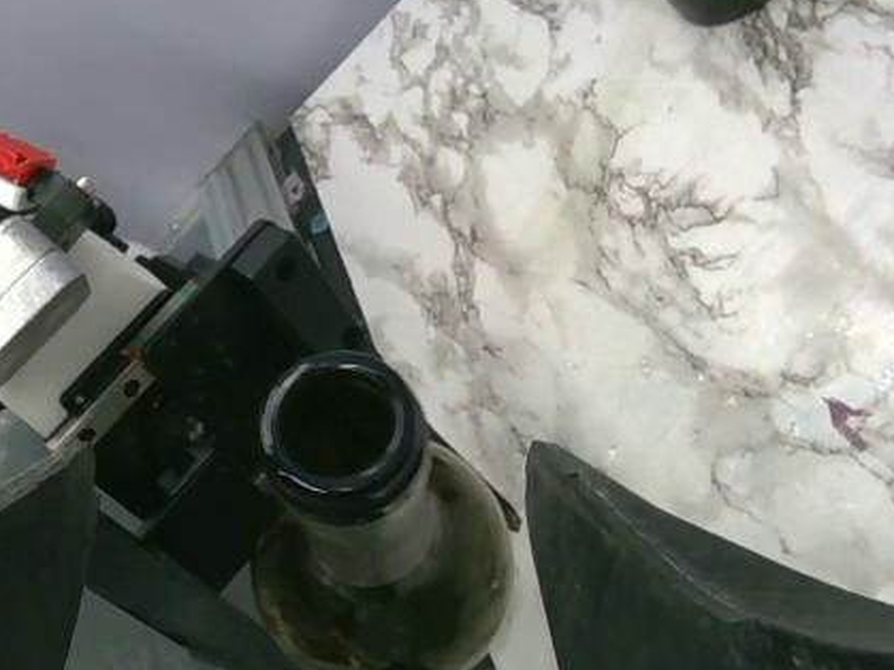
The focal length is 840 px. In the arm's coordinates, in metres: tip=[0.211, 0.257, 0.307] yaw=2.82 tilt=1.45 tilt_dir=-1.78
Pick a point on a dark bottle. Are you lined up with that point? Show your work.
Dark bottle: pixel (374, 489)
Spot straight below the gripper: (308, 461)
Offset right in the picture ~ 0.010 m
Offset up in the picture ~ -0.006 m
Picture right, in the arm's axes = (cos(yaw), sin(yaw)) = (cos(2.82), sin(2.82)) = (-0.949, 0.316)
Picture up, in the arm's axes = (-sin(yaw), cos(yaw)) = (-0.316, -0.949)
Move = offset right * picture right + offset up * picture up = 0.010 * (-0.949, 0.316) + (-0.006) * (-0.316, -0.949) = (-0.008, 0.009) m
New position = tip + move = (0.211, 0.257) + (-0.008, 0.009) = (0.203, 0.266) m
Length of the move = sqrt((-0.008)**2 + 0.009**2) = 0.012 m
Lined up (within 0.02 m)? 0.012 < 0.02, so yes
